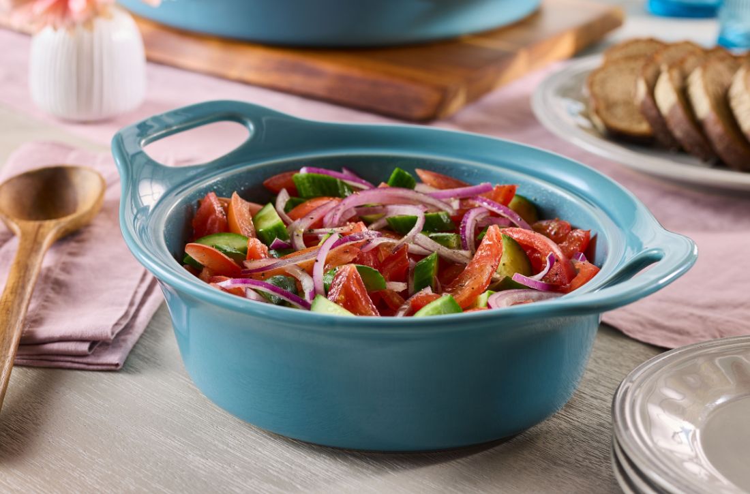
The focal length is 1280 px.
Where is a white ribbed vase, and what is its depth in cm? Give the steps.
Pixel: (89, 68)
Endpoints: (31, 89), (142, 50)
Size in the image = √((142 − 31)² + (89 − 50)²) = 118 px
Real size ≈ 8.9 cm
Depth = focal length × real size / size in the image = 1280 × 8.9 / 118 = 96.5 cm
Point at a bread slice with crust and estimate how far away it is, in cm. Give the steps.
Pixel: (682, 107)
Endpoints: (671, 65), (698, 157)
Size in the image = √((698 − 671)² + (157 − 65)²) = 96 px
Real size ≈ 6.7 cm
Depth = focal length × real size / size in the image = 1280 × 6.7 / 96 = 89.3 cm
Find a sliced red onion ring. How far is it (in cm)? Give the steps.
Pixel: (382, 199)
Endpoints: (326, 215), (449, 204)
Size in the image = √((449 − 326)² + (215 − 204)²) = 123 px
Real size ≈ 6.5 cm
Depth = focal length × real size / size in the image = 1280 × 6.5 / 123 = 67.6 cm
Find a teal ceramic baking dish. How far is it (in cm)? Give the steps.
Pixel: (382, 353)
Endpoints: (130, 249), (684, 272)
Size in the image = √((684 − 130)² + (272 − 249)²) = 554 px
Real size ≈ 24.6 cm
Depth = focal length × real size / size in the image = 1280 × 24.6 / 554 = 56.8 cm
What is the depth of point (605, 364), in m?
0.668
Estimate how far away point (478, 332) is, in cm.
53.3
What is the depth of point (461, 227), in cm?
66.1
